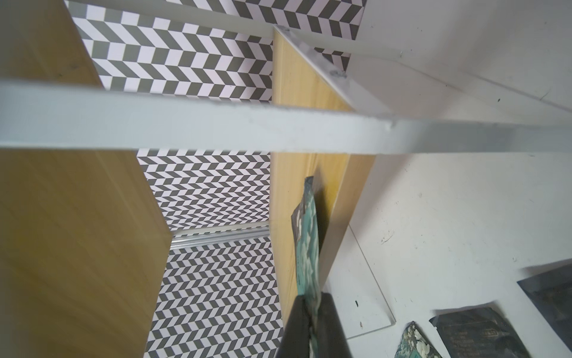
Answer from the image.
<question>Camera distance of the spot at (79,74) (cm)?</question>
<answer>Estimated at 15.3 centimetres.</answer>
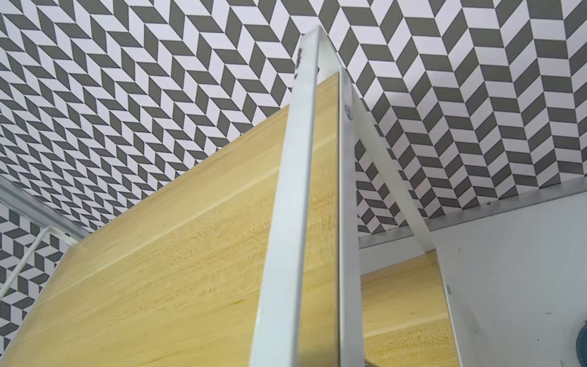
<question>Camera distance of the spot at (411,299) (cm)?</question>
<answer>Estimated at 28.1 centimetres.</answer>
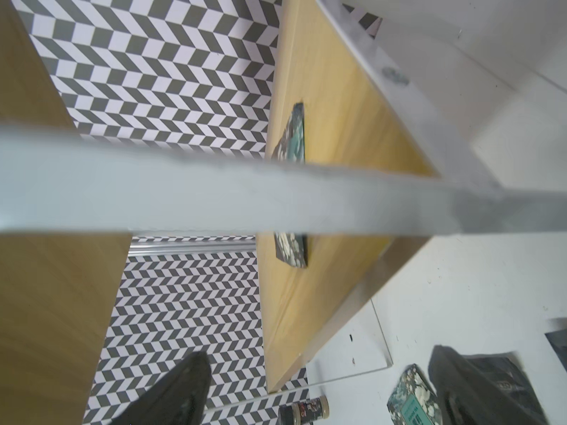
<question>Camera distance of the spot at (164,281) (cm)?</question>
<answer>Estimated at 72.2 centimetres.</answer>
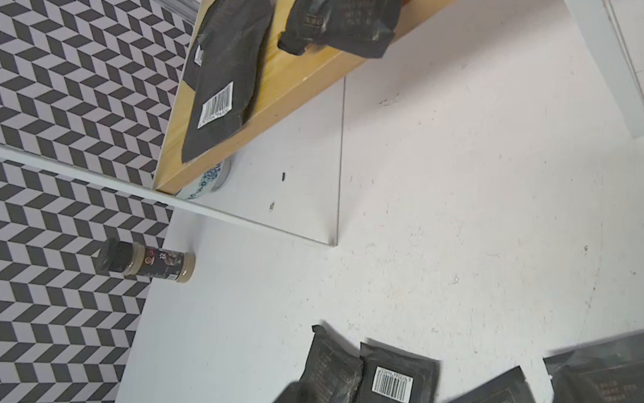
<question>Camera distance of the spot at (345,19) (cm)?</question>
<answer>Estimated at 15.1 centimetres.</answer>
